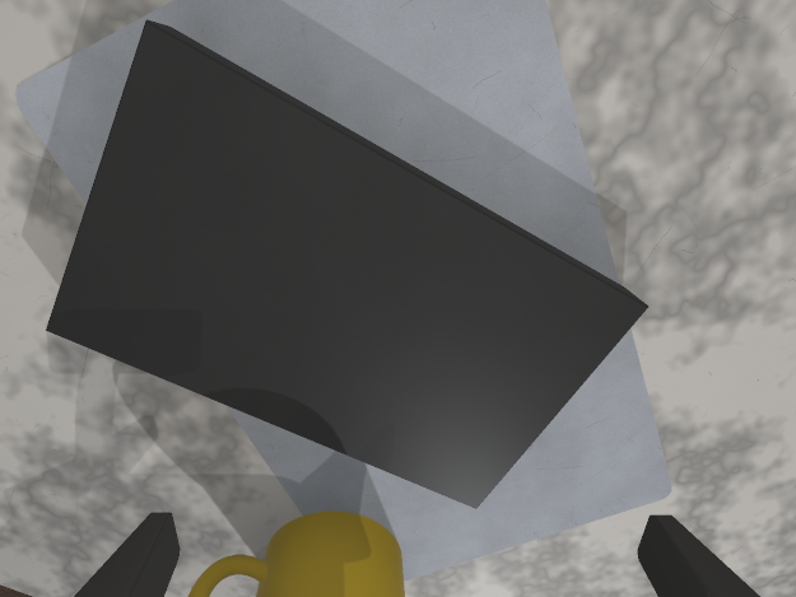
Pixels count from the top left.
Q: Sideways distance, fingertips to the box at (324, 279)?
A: 1.1 inches left
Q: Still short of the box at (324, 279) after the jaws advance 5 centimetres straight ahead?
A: Yes
